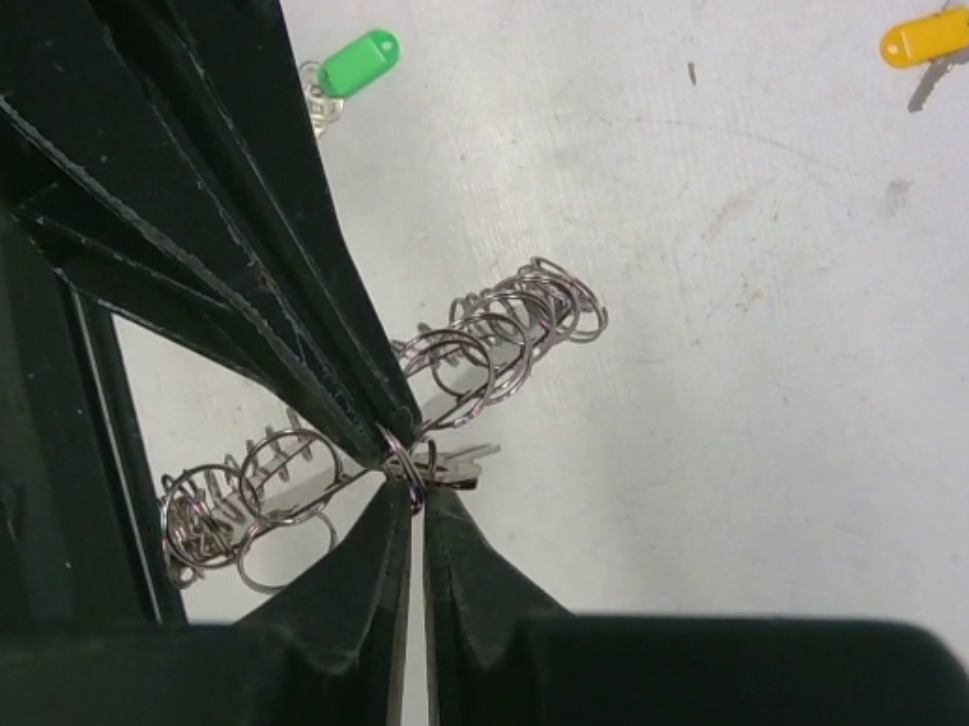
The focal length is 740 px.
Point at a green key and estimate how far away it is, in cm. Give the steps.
Position in the image: (371, 55)
Edges: (324, 87), (396, 39)
Apparent size = sqrt((396 - 324)^2 + (87 - 39)^2) = 87 px
Real size: about 4.7 cm
Distance = focal length * real size / apparent size = 740 * 4.7 / 87 = 40.0 cm
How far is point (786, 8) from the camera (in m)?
0.395
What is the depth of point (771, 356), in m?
0.405
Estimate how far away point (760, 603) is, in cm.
41.2
